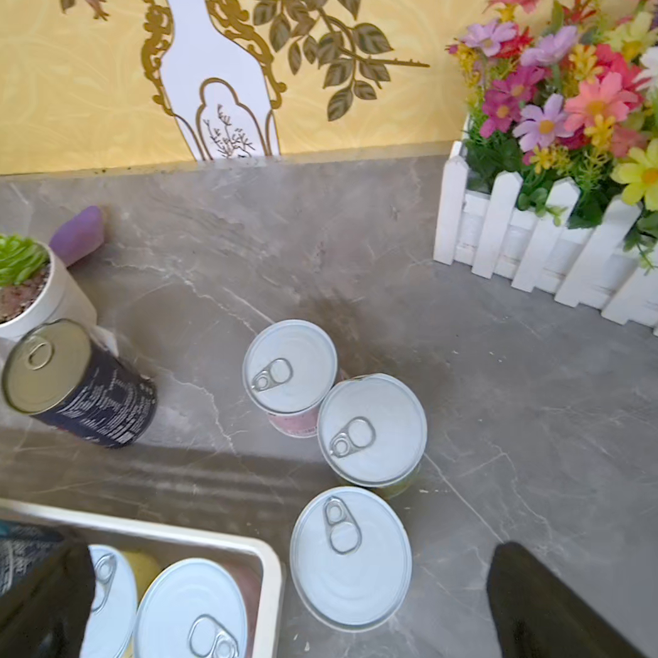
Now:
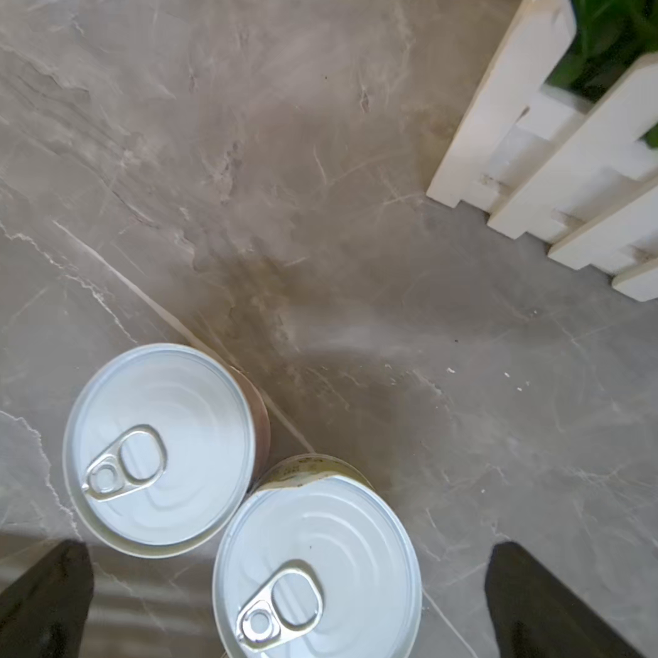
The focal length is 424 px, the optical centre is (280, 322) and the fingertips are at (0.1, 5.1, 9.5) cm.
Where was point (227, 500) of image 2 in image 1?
[323, 389]
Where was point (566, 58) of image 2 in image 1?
[472, 178]
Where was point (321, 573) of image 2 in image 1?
[372, 422]
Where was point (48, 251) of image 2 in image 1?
[220, 302]
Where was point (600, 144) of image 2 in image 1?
[499, 213]
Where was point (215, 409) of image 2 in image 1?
[317, 349]
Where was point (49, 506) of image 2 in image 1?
[217, 434]
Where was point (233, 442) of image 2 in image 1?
[326, 363]
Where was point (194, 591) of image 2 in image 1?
[301, 480]
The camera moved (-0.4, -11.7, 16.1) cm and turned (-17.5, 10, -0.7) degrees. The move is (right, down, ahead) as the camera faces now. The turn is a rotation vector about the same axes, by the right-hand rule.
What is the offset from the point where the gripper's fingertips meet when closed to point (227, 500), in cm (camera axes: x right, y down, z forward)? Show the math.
Match in image 1: (323, 389)
Lens distortion: small
Corrected for the turn = (323, 389) rotated by (17.5, -10, 0.7) degrees = (248, 258)
Disparity in y = 258 − 500 = -242 px
Pixels from centre = 258 − 322 = -64 px
Depth = (focal length × move down − pixels from centre × move ahead) / disparity = (424 × (-11.7) − (-64) × 16.1) / (-242) = (-4960.8 − (-1030.4)) / (-242) = -3930.4 / (-242) = 16.2 cm
Right of the camera ≈ -2.0 cm
Down from the camera ≈ 6.3 cm
From the fingertips = (right, down, depth) − fingertips = (-2.0, 6.3, 16.2) − (0.1, 5.1, 9.5) = (-2.1, 1.2, 6.7) cm
If I closed now, would that point be between the fingertips? no
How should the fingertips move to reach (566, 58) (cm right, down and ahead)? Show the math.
Match in image 1: (472, 178)
Lens distortion: small
Corrected for the turn = (472, 178) rotated by (17.5, -10, 0.7) degrees = (414, 30)
Disparity in x = 414 − 566 = -152 px
Pixels from centre = 414 − 280 = 134 px
Depth = (focal length × move right − pixels from centre × move ahead) / disparity = (424 × (-0.4) − 134 × 16.1) / (-152) = (-169.6 − 2157.4) / (-152) = -2327 / (-152) = 15.3 cm
Right of the camera ≈ 10.3 cm
Down from the camera ≈ -8.9 cm
From the fingertips = (right, down, depth) − fingertips = (10.3, -8.9, 15.3) − (0.1, 5.1, 9.5) = (10.2, -14.0, 5.8) cm
If I closed now, would that point be between the fingertips? no
